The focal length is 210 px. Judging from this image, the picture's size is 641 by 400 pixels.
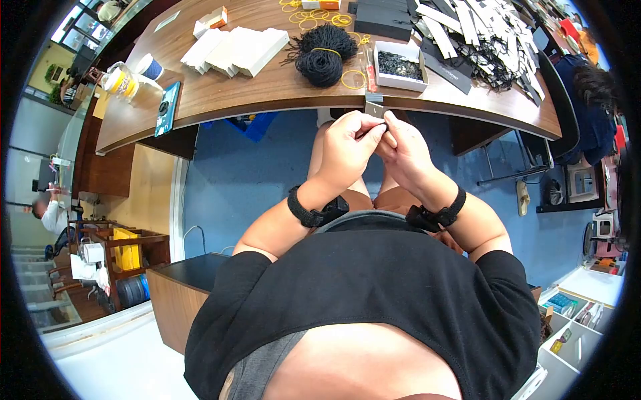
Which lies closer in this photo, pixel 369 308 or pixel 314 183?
pixel 369 308

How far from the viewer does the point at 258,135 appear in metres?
1.10

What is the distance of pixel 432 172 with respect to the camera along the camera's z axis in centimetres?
26.1

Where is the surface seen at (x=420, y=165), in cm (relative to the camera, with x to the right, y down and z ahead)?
(13.7, -3.9, 25.6)

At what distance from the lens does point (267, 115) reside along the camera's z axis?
1.08 metres

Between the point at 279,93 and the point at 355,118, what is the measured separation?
201 mm

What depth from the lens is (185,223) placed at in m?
1.18

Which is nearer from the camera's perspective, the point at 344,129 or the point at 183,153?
the point at 344,129

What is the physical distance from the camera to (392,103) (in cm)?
38.1

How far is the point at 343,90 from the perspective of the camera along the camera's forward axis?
349mm

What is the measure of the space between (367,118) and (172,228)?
4.691ft

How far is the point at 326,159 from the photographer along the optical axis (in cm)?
26.3

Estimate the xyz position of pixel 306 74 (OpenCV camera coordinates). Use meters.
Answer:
(-0.024, -0.216, 0.330)

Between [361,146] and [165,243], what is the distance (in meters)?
1.53

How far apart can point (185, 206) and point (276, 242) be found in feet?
3.96

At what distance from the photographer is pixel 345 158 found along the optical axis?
25.4 centimetres

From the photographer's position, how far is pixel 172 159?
4.711ft

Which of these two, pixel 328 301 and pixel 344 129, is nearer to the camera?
pixel 328 301

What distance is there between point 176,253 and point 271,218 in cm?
124.4

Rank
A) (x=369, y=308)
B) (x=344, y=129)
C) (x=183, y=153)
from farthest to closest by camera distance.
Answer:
(x=183, y=153) → (x=344, y=129) → (x=369, y=308)

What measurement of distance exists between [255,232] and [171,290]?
1.853 feet

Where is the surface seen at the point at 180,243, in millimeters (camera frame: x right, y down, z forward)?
(-945, 336, 1140)

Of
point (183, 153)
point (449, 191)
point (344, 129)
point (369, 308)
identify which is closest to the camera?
point (369, 308)
